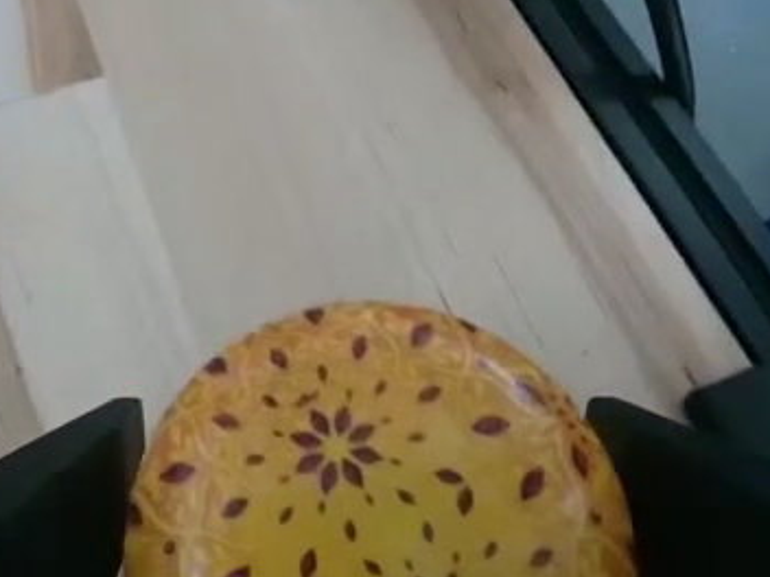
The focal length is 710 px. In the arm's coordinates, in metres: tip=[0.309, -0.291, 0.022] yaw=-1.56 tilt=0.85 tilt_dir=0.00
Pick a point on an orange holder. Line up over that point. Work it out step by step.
Orange holder: at (377, 503)
Where the gripper would land: (369, 436)
Offset right in the image ~ -0.001 m
Offset up in the image ~ -0.016 m
Image right, in the arm's axes = (cos(yaw), sin(yaw)) = (cos(-1.56), sin(-1.56)) = (0.011, -1.000)
Image up, in the arm's axes = (-sin(yaw), cos(yaw)) = (1.000, 0.011)
Move = offset right * image right + offset up * image up = -0.001 * (0.011, -1.000) + (-0.016) * (1.000, 0.011) = (-0.016, 0.001) m
Target = tip + move = (0.309, -0.291) + (-0.016, 0.001) = (0.293, -0.290) m
Length of the move = sqrt((-0.016)**2 + 0.001**2) = 0.016 m
Lined up to begin with (within 0.02 m)? 0.016 < 0.02, so yes
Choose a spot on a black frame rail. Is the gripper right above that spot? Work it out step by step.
Black frame rail: at (628, 112)
Where the gripper would land: (369, 436)
Offset right in the image ~ 0.066 m
Offset up in the image ~ 0.082 m
Image right, in the arm's axes = (cos(yaw), sin(yaw)) = (cos(-1.56), sin(-1.56)) = (0.011, -1.000)
Image up, in the arm's axes = (-sin(yaw), cos(yaw)) = (1.000, 0.011)
Move = offset right * image right + offset up * image up = 0.066 * (0.011, -1.000) + 0.082 * (1.000, 0.011) = (0.083, -0.065) m
Target = tip + move = (0.309, -0.291) + (0.083, -0.065) = (0.392, -0.356) m
Length of the move = sqrt(0.083**2 + (-0.065)**2) = 0.105 m
Lined up (within 0.02 m)? 0.105 >= 0.02, so no
